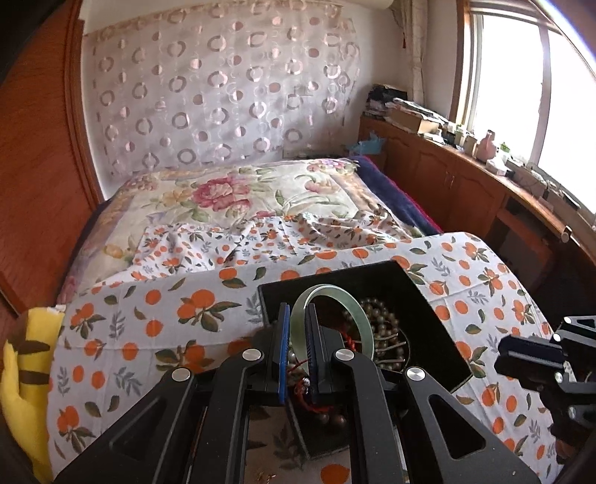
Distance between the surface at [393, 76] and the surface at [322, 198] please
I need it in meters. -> 1.807 meters
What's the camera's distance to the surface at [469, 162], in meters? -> 0.978 meters
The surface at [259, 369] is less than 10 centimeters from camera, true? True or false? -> True
